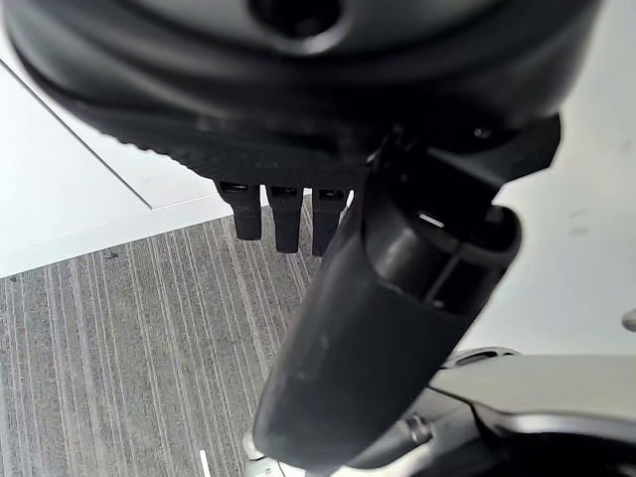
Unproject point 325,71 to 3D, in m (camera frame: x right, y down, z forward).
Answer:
(-0.001, -0.028, 0.048)

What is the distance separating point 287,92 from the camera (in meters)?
0.050

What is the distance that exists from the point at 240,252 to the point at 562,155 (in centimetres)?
63.2

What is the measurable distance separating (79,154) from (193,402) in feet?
1.555

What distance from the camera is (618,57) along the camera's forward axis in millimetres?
119

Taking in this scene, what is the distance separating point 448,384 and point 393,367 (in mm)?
50

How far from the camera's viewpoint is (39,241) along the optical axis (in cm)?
57.9

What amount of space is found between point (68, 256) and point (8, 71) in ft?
1.548

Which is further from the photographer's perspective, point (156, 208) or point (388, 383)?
point (156, 208)

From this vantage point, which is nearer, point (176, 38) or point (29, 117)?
point (176, 38)

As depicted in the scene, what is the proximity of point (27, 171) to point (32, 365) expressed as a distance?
1.337ft

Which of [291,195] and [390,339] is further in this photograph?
[291,195]

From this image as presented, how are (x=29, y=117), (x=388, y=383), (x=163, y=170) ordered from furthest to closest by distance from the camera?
(x=163, y=170) → (x=29, y=117) → (x=388, y=383)

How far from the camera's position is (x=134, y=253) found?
2.213 ft

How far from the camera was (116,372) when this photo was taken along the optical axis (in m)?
0.599

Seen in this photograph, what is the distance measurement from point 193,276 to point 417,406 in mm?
671

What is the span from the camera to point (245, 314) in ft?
2.142

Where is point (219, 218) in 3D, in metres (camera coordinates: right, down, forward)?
(-0.266, -0.077, 0.715)

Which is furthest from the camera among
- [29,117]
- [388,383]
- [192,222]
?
[192,222]

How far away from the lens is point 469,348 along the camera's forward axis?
1.072 ft

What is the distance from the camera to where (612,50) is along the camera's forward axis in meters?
0.120

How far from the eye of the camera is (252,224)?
13.5 centimetres

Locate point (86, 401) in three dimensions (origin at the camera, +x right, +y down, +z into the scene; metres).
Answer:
(-0.469, 0.291, 0.579)
